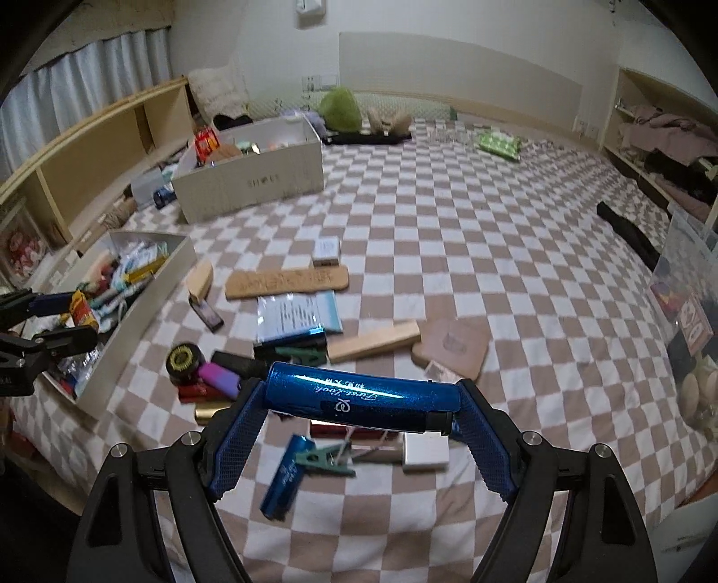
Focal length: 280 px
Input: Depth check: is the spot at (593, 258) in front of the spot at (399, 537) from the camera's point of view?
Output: no
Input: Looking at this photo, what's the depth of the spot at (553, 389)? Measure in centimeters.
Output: around 24.6 centimetres
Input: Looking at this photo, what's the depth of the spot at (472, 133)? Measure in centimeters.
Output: around 81.1 centimetres
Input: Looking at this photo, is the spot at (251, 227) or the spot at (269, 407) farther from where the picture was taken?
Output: the spot at (251, 227)
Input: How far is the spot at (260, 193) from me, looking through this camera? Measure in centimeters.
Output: around 49.3 centimetres
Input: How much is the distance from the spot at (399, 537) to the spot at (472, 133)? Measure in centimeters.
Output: around 111.4 centimetres
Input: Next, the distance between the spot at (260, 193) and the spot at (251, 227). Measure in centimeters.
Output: around 9.2 centimetres
